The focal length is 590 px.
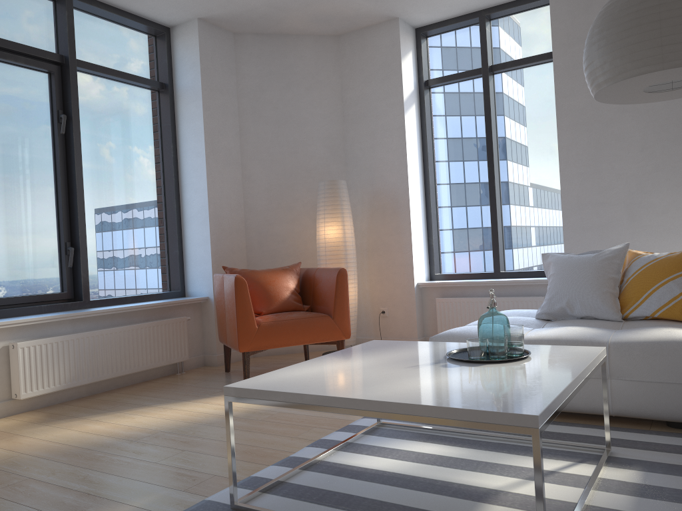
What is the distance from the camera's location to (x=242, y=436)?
2977 millimetres

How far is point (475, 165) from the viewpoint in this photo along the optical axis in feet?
17.9

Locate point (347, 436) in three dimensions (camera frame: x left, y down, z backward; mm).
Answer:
(-30, 870, -2832)

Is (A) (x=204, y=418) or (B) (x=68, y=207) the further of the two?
(B) (x=68, y=207)

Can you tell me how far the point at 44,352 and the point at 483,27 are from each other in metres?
4.38

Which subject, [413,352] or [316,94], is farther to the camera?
[316,94]

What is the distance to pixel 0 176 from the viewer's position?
4063 mm

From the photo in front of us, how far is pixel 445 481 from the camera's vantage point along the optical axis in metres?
2.22

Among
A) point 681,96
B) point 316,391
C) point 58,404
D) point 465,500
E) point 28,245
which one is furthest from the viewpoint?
point 28,245

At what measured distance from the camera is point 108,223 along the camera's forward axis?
4.76 meters

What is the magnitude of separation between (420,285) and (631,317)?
2.27 m

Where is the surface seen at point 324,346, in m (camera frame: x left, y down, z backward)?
(0.15, 0.86, -5.58)

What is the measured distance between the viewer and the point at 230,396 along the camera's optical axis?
207cm

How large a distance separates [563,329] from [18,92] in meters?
3.94

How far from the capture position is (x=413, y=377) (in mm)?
2046

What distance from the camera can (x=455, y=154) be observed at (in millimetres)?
5555

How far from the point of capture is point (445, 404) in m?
1.67

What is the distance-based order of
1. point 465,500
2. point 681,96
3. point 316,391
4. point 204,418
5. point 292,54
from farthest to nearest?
point 292,54 → point 204,418 → point 681,96 → point 465,500 → point 316,391

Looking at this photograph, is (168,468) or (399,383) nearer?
(399,383)

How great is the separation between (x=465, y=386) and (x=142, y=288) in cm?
376

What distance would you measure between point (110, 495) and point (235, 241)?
321cm

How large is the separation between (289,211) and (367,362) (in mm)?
3314

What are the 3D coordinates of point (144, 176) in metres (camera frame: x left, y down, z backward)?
(1.69, -0.68, -5.09)
